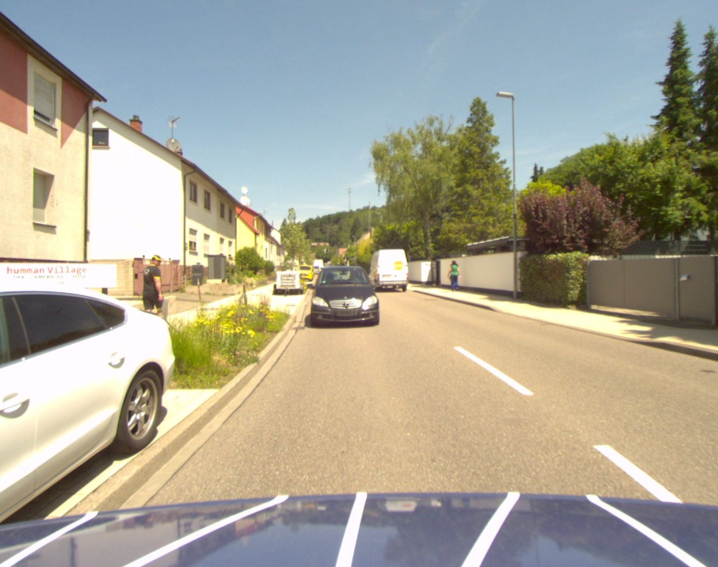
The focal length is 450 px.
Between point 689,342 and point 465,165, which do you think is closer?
point 689,342

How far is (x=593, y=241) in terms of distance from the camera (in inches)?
615

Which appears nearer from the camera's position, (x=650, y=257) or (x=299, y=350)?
(x=299, y=350)

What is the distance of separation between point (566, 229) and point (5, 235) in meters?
16.3

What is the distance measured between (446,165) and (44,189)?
94.8 feet

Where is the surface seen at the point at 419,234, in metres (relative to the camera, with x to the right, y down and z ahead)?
(6.30, -5.07, 45.73)

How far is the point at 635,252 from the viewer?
59.6ft

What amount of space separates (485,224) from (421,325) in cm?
1616

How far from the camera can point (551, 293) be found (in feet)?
49.4

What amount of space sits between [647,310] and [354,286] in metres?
7.57

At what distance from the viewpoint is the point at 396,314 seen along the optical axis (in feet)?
51.1

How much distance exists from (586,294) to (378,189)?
28032 millimetres

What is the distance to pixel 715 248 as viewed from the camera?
60.1 feet

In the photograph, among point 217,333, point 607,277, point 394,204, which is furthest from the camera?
point 394,204

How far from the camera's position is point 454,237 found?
27.5 meters

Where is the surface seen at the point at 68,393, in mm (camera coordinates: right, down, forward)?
(-1754, 661, 2764)

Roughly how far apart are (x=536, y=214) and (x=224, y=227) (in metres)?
25.2

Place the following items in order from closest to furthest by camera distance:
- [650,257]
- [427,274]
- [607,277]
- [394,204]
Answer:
[607,277] → [650,257] → [427,274] → [394,204]

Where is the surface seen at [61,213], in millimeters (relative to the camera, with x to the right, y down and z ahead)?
(-8592, -2025, 13064)

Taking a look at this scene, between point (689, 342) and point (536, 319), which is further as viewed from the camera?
point (536, 319)

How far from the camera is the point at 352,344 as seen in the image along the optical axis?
32.2ft

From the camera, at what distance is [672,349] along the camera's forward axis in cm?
796

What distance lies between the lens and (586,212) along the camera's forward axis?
15707 millimetres
